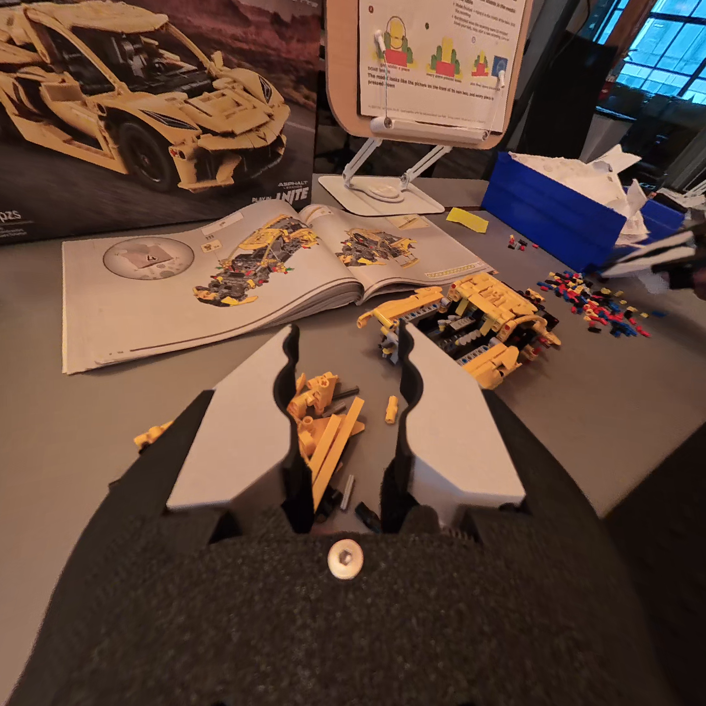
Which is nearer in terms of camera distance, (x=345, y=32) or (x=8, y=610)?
(x=8, y=610)

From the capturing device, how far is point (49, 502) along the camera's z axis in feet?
0.558

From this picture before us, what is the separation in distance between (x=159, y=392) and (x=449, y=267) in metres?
0.398

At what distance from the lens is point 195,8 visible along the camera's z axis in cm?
27.6

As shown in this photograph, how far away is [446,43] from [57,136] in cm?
48.3

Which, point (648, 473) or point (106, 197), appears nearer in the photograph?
point (648, 473)

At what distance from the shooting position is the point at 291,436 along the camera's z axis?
0.250ft

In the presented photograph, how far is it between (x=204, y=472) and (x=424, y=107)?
542mm

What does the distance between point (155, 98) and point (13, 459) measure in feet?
1.116

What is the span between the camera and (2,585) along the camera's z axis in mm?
145

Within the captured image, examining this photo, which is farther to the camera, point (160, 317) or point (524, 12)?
point (524, 12)

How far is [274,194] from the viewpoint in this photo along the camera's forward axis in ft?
1.423

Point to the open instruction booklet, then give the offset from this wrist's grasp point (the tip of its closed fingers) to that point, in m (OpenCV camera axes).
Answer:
[236,275], offset (-0.126, -0.070, 0.170)

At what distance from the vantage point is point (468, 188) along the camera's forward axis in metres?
0.737

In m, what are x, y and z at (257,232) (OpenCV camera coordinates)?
(-0.115, -0.144, 0.355)

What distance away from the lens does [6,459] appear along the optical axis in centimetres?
18.0

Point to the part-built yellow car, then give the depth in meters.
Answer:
(470, 328), 0.308 meters

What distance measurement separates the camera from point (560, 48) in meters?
1.081

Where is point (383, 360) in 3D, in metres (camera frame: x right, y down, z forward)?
(0.031, 0.008, 0.296)
